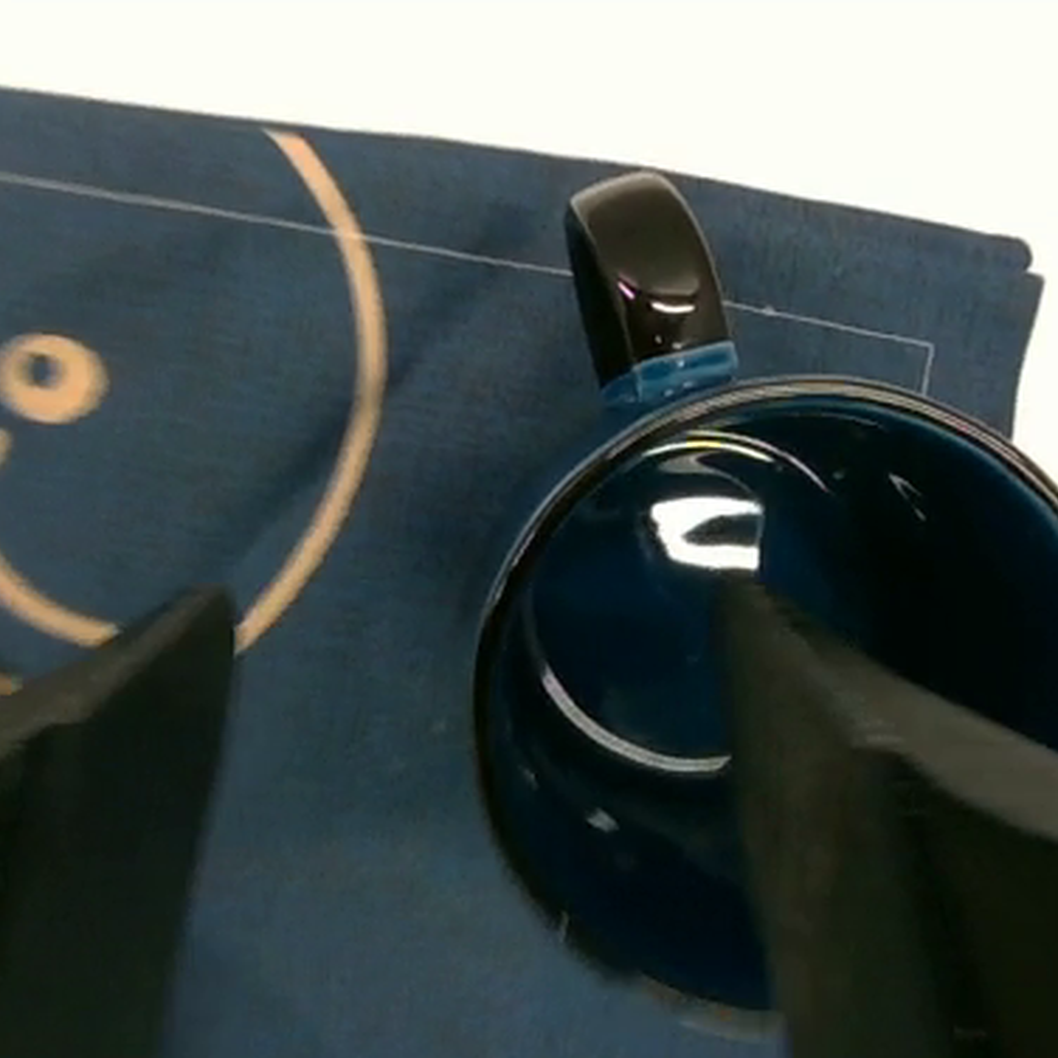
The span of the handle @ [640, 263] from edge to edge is 0.019 m.
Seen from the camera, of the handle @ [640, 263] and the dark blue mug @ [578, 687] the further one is the dark blue mug.
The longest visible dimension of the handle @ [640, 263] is 0.032 m.
